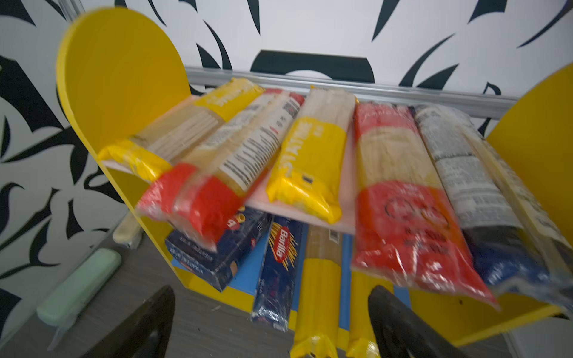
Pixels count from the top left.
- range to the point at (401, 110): 29.7 centimeters
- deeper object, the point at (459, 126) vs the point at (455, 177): the point at (459, 126)
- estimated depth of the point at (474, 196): 17.4 centimeters
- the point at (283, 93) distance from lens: 32.0 centimeters
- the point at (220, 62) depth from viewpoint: 49.9 centimeters
